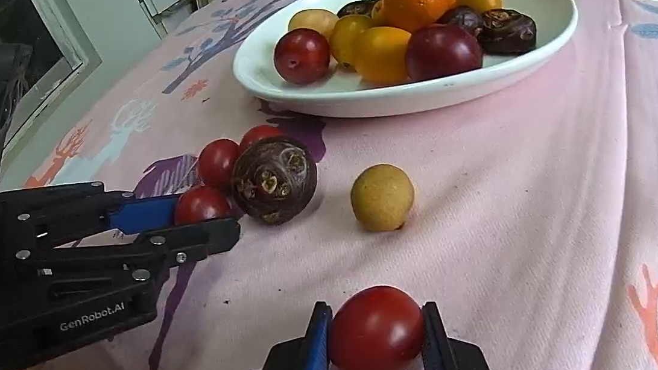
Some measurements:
To increase the gap between the red tomato located at column 376, row 335 and the dark brown wrinkled fruit located at column 275, row 175 by moving only the red tomato located at column 376, row 335, do I sweep it right or left in the image?
Options: right | left
Answer: right
The arm sets a ruler down so it separates the red tomato located at column 376, row 335 from the dark brown wrinkled fruit located at column 275, row 175. Which side of the ruler is the dark brown wrinkled fruit located at column 275, row 175 on in the image, right or left?
Options: right | left
Answer: left
Reading the image from its top edge downward, does the dark brown wrinkled fruit located at column 275, row 175 come after the red tomato located at column 376, row 335?
Options: no | yes
Answer: no
